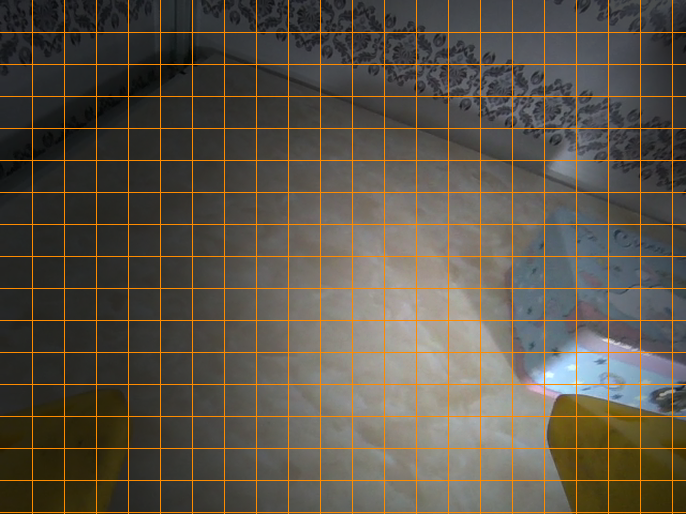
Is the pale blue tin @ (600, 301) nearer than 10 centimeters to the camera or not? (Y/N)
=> N
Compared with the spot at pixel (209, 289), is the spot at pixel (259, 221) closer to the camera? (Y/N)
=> N
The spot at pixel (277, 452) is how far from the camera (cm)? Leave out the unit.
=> 22.6
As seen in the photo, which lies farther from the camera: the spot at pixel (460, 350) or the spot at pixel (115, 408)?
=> spot at pixel (460, 350)
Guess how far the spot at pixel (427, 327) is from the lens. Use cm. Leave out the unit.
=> 31.4
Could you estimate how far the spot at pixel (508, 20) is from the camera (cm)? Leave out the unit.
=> 44.5
